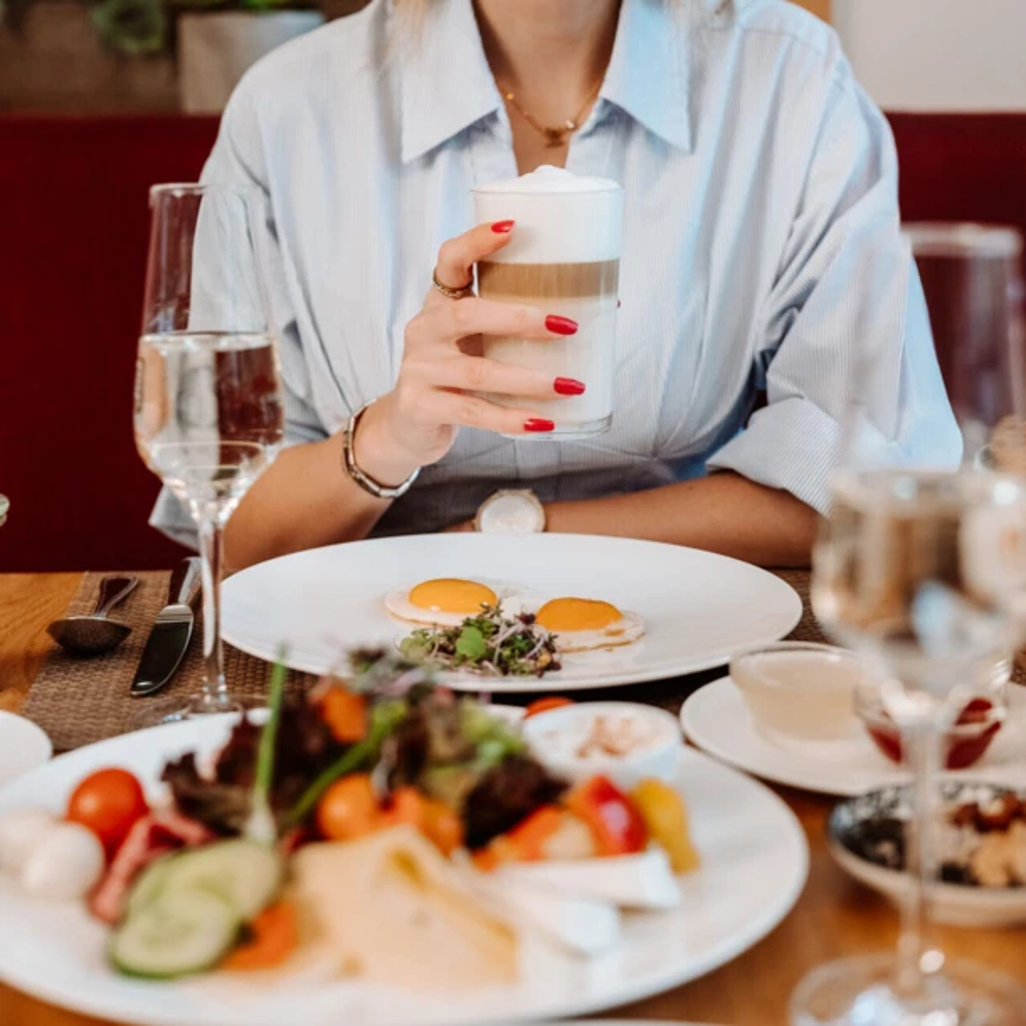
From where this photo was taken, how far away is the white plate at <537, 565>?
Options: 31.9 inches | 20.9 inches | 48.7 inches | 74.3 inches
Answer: 48.7 inches
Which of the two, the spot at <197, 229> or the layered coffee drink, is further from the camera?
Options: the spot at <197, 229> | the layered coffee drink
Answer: the layered coffee drink
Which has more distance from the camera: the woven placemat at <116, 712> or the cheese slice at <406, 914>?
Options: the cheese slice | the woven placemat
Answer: the woven placemat
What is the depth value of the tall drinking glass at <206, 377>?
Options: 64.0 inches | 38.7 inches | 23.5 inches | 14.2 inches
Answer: 38.7 inches
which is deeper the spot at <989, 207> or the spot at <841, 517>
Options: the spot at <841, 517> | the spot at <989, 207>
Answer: the spot at <989, 207>
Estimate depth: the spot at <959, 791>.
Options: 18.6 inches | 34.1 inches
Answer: 34.1 inches
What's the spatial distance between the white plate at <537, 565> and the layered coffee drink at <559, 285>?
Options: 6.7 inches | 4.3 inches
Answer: 6.7 inches
